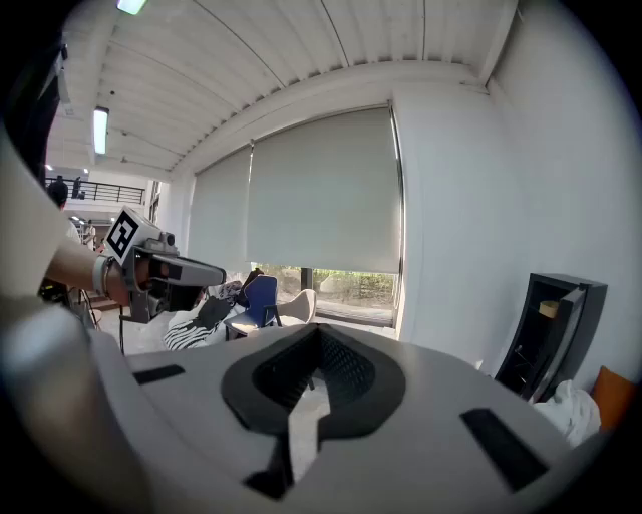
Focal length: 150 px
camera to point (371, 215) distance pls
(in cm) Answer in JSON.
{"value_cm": 126.5}
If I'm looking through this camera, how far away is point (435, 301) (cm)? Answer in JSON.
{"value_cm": 90.7}
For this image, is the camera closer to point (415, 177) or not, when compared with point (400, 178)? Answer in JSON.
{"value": true}
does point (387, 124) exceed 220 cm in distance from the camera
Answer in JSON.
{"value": false}
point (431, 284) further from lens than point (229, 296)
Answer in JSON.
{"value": false}
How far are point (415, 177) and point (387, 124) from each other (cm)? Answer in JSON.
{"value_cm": 75.1}
